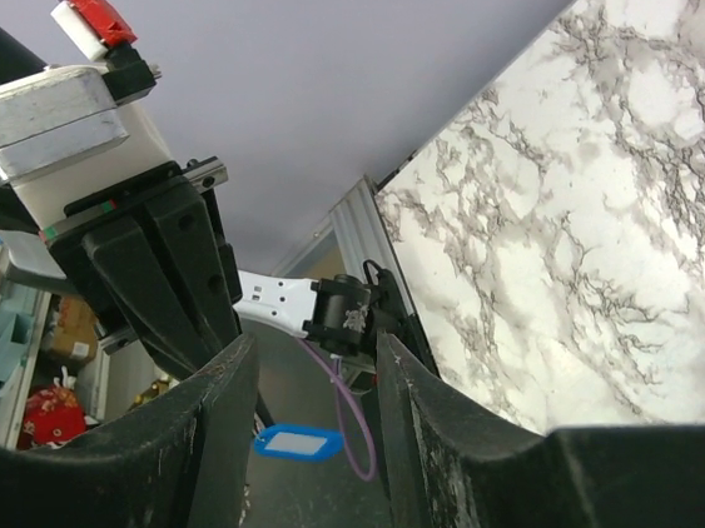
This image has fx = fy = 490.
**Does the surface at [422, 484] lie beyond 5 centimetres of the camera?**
Yes

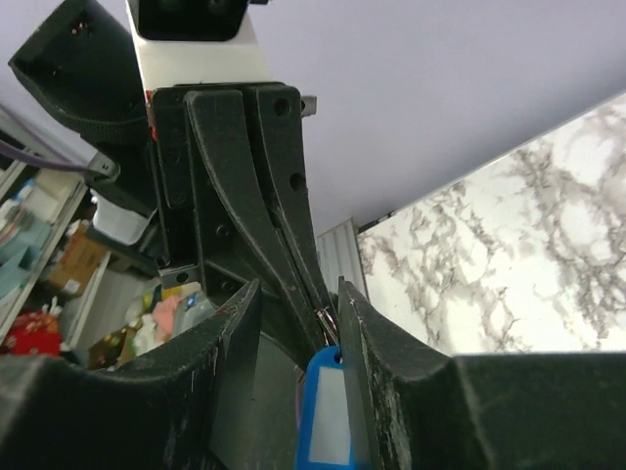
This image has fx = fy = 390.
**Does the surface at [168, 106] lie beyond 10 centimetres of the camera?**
Yes

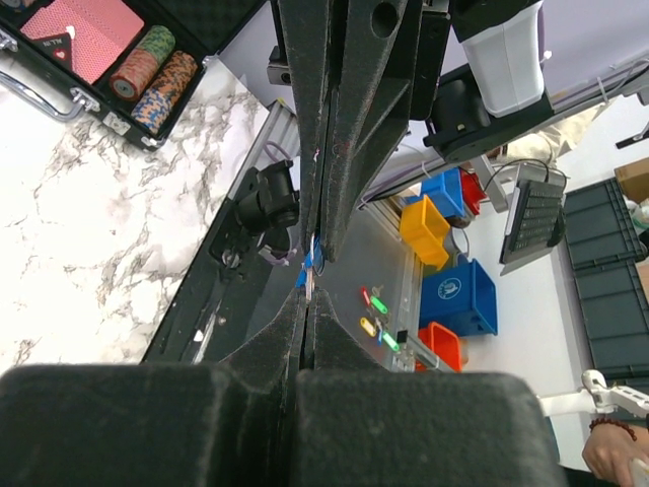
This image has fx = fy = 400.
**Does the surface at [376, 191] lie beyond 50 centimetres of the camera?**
Yes

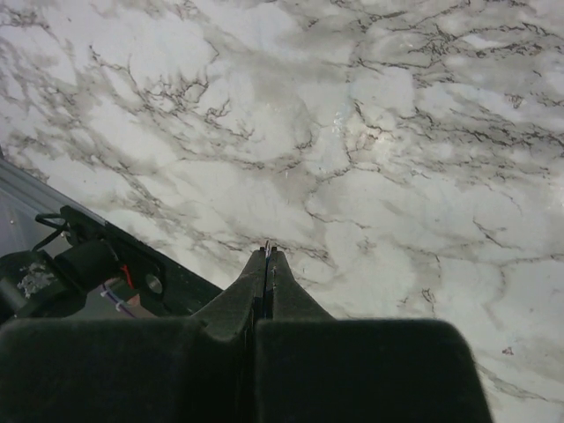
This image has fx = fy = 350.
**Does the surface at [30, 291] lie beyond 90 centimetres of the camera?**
No

